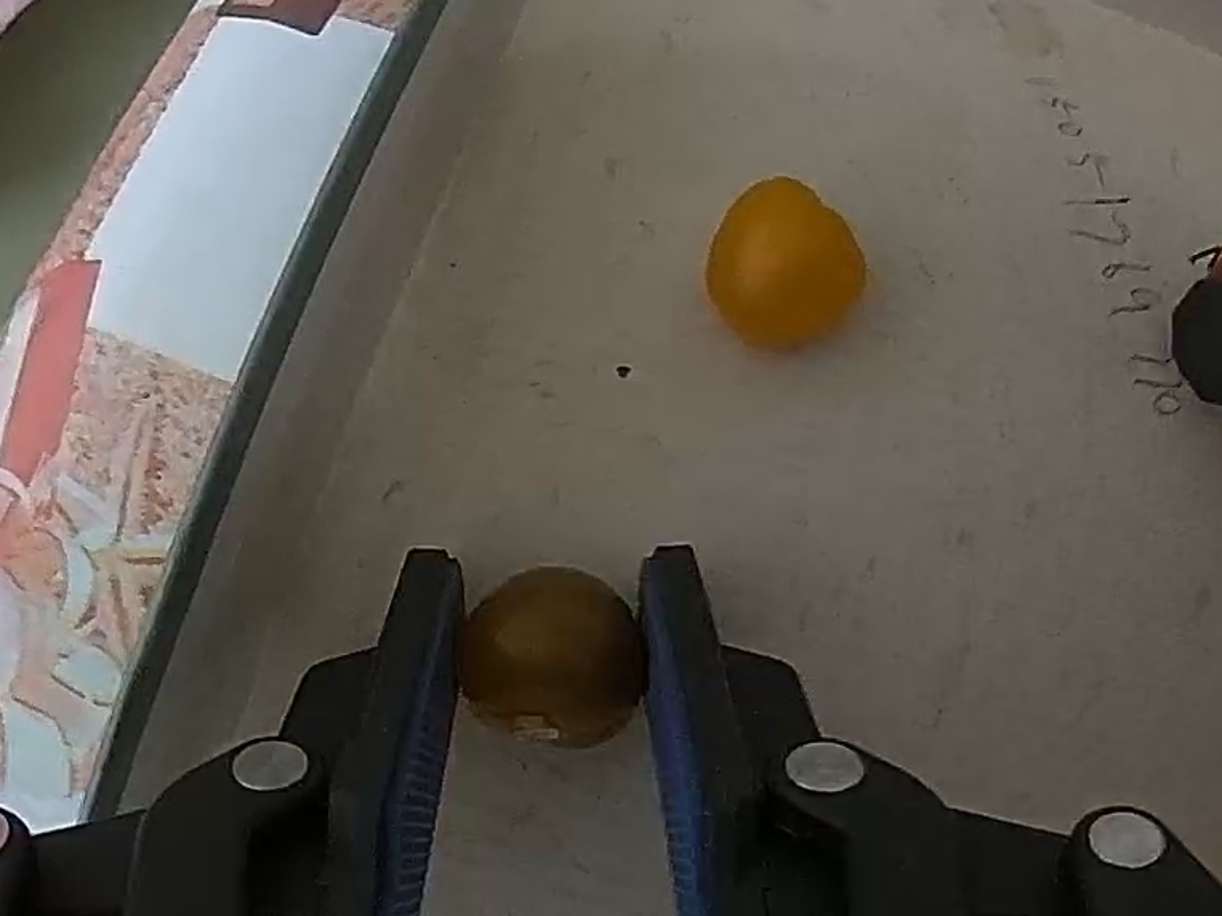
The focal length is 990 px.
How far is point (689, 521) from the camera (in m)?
0.133
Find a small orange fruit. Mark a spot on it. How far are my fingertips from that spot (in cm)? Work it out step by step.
Where the fingertips would meet: at (551, 581), depth ≈ 13.1 cm
Small orange fruit: at (780, 266), depth ≈ 12.9 cm
Forward = object depth − fingertip depth = 12.9 − 13.1 = -0.2 cm
Right of the fingertips ≈ 3.0 cm
Down from the fingertips ≈ -4.2 cm
Straight-line distance = √(forward² + right² + down²) = √((-0.2)² + 3.0² + (-4.2)²) = 5.2 cm
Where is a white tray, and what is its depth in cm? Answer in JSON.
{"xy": [1065, 585], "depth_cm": 12.7}
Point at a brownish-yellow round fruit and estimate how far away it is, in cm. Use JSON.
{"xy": [548, 657], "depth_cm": 11.0}
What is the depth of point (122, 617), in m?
0.131
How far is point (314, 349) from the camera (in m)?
0.126
